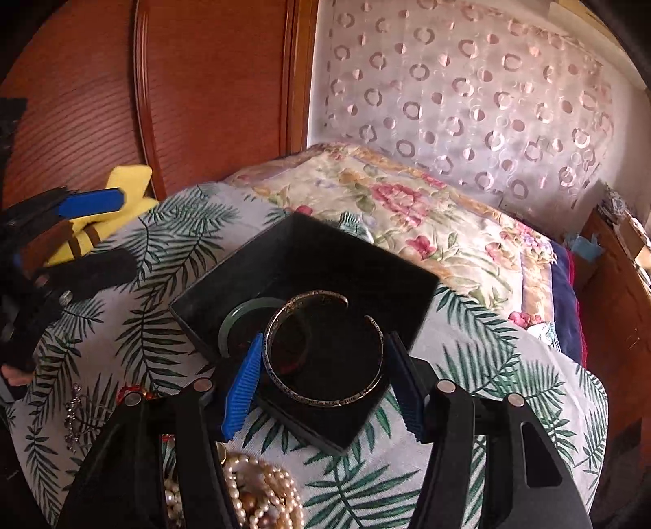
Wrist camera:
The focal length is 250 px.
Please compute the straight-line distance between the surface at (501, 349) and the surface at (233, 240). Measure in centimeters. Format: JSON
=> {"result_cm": 30}
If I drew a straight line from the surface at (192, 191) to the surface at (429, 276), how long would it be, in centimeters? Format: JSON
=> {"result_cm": 36}
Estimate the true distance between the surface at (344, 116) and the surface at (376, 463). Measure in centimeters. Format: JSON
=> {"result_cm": 221}
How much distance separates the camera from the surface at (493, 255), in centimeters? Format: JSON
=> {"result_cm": 76}
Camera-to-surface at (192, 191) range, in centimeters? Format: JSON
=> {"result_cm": 34}
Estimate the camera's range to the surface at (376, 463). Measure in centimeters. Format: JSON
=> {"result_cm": 12}
